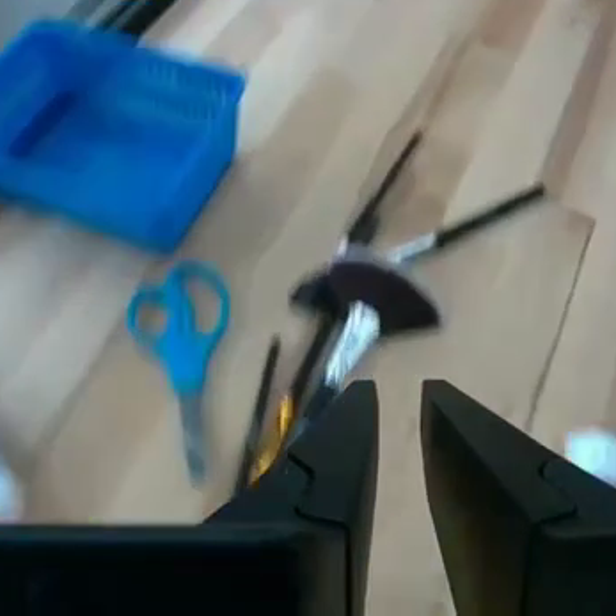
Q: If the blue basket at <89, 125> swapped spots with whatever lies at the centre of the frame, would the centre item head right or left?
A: Left
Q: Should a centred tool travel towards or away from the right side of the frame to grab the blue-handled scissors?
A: Away from
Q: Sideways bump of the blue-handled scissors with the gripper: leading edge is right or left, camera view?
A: Left
